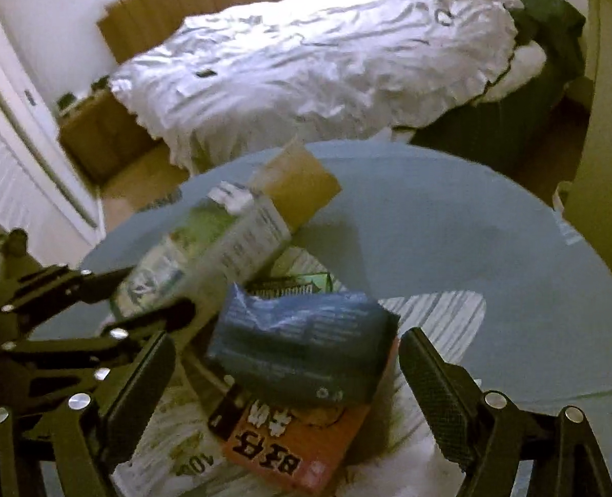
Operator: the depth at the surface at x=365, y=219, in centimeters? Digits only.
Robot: 24.4
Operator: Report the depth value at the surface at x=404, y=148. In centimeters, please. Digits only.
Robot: 28.5
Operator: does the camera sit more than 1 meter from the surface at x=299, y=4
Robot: Yes.
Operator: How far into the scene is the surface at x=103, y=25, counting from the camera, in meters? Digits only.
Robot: 1.391
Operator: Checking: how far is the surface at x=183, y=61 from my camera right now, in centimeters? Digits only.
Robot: 144.5
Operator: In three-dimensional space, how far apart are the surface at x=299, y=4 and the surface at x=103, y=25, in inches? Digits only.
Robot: 52.2
